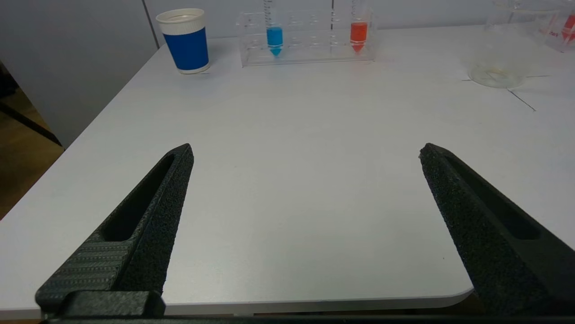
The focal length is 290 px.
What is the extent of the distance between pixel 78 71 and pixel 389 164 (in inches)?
32.36

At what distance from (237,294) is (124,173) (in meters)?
0.201

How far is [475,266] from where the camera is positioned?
0.083m

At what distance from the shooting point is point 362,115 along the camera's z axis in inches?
15.27

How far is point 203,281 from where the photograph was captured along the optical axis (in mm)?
223

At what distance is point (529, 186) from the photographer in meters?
0.279

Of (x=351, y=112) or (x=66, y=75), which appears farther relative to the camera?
(x=66, y=75)

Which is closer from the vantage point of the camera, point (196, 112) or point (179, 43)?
point (196, 112)

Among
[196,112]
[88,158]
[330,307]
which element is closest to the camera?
[330,307]

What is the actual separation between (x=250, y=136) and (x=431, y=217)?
0.720 ft

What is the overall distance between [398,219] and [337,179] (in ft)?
0.232

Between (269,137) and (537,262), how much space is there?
12.19 inches

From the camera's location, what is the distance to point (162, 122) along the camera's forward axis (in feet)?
1.319

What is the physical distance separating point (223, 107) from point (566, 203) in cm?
39.9

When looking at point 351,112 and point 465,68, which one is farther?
point 465,68

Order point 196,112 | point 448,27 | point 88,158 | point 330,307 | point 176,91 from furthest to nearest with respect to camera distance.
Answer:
point 448,27 → point 176,91 → point 196,112 → point 88,158 → point 330,307

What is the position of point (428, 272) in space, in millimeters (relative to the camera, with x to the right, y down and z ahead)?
(110, 85, 219)

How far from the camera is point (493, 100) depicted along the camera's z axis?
402 millimetres

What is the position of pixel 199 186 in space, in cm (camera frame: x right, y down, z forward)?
(-8.9, 2.8, 30.2)

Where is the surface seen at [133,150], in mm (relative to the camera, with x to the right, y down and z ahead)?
(-187, -11, 356)

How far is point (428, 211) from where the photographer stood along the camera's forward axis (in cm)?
26.2

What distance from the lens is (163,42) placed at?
2.271 ft

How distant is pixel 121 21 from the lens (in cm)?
66.0
